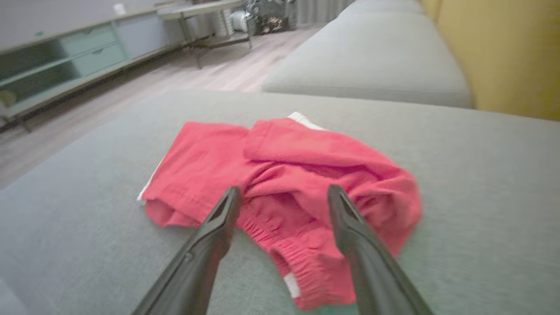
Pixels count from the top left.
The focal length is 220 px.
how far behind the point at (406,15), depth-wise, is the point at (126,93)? Estimated 72.2 cm.
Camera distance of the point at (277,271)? The camera is 18.2 cm from the point at (277,271).
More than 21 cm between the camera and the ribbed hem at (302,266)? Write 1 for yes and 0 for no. 0
